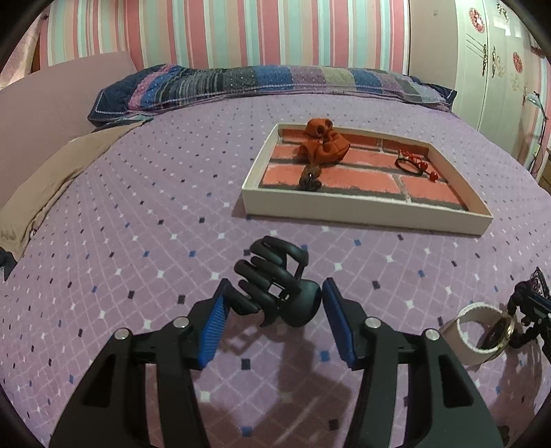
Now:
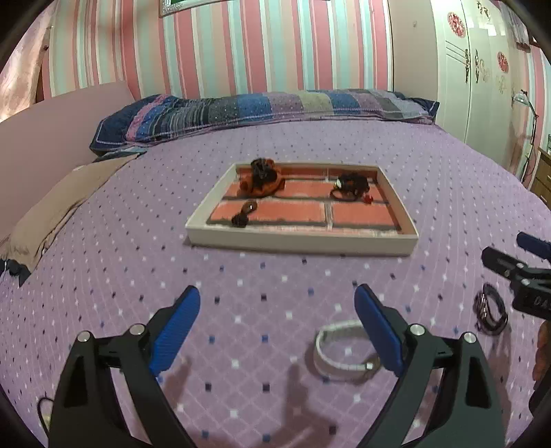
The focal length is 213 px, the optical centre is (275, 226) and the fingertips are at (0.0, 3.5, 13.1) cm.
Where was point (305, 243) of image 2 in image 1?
[396, 214]
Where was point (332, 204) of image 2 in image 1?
[400, 176]
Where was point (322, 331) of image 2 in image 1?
[459, 316]
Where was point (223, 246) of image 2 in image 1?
[295, 217]
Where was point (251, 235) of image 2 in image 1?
[337, 201]
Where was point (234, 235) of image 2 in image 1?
[314, 200]
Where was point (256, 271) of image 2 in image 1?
[351, 248]
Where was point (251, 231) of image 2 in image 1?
[334, 196]
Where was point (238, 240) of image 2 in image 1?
[318, 209]
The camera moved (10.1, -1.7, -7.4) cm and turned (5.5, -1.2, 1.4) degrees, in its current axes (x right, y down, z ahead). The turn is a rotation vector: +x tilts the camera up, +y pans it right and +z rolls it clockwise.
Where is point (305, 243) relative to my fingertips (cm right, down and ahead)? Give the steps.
In image 1: (396, 214)
Lens distortion: too large to triangulate
Depth by eye ≈ 26.7 cm
Right of the camera = (x − centre x) × depth ÷ focal length = (305 − 275) × 26.7 ÷ 213 = 3.8 cm
Down from the camera = (y − centre y) × depth ÷ focal length = (243 − 226) × 26.7 ÷ 213 = 2.1 cm
Offset = (right, down, depth) − fingertips = (3.8, 2.1, 26.7) − (0.0, 3.5, 13.1) = (3.8, -1.4, 13.6) cm
Would the fingertips close on that exact spot? no
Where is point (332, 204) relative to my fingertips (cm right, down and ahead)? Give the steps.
In image 1: (400, 176)
Lens distortion: too large to triangulate
Depth by eye ≈ 36.6 cm
Right of the camera ≈ 10.0 cm
Down from the camera ≈ -3.8 cm
Offset = (right, down, depth) − fingertips = (10.0, -3.8, 36.6) − (0.0, 3.5, 13.1) = (10.0, -7.3, 23.5) cm
Would the fingertips close on that exact spot? no
